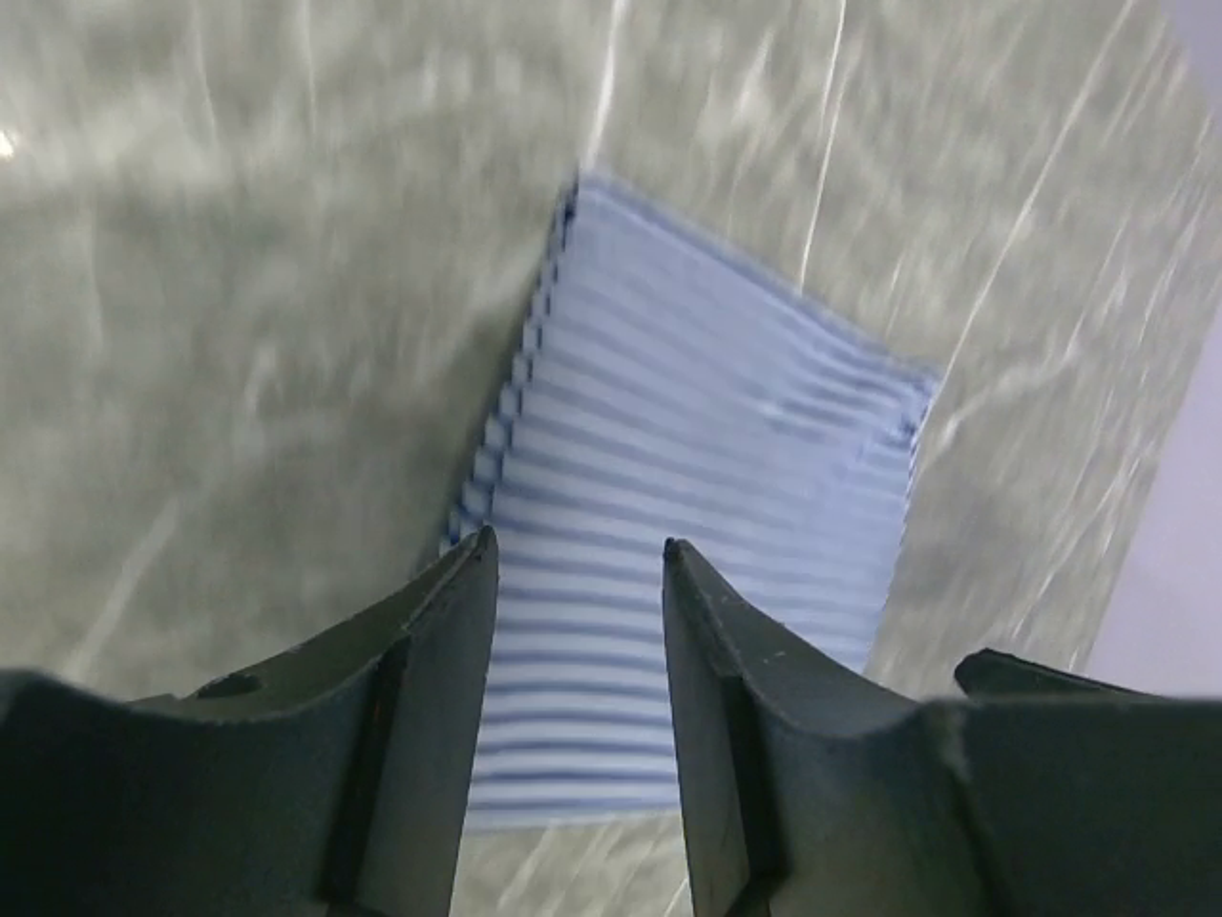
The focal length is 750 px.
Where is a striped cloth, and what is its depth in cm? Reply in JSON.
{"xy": [684, 400], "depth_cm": 27.6}
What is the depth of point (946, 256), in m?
0.356
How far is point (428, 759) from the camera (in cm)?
9.6
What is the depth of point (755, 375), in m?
0.296
